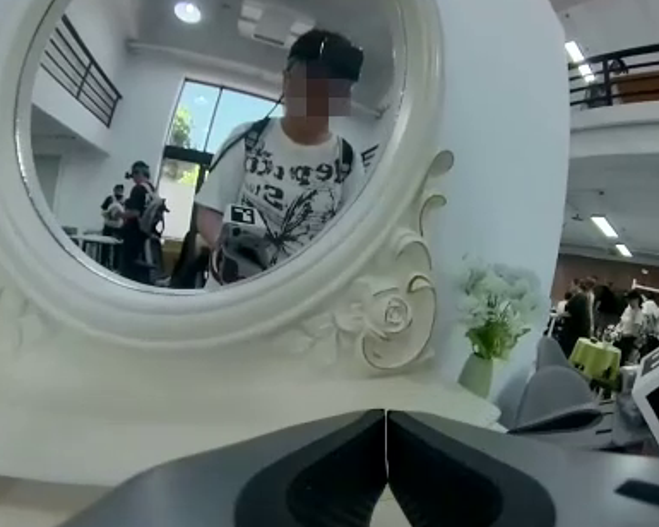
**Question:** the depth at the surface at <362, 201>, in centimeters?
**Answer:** Looks like 28.8 centimeters.

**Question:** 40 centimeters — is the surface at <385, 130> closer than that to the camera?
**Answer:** Yes

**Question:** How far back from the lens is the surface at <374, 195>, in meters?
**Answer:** 0.286 meters.

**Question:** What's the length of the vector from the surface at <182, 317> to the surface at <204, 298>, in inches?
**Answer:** It's about 1.1 inches.

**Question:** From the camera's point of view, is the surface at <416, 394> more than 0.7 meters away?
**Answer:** No

